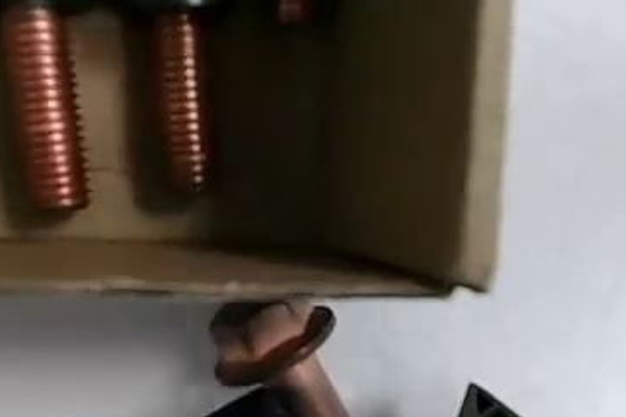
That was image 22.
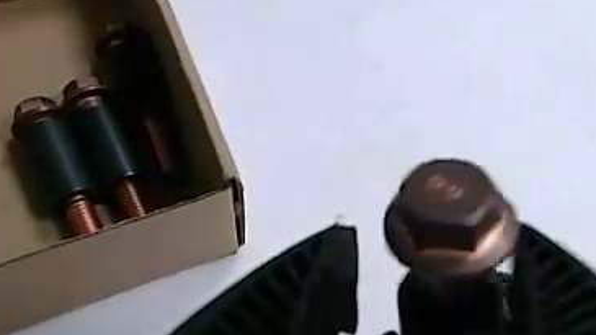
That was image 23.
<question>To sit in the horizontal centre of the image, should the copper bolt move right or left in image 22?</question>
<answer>Right</answer>
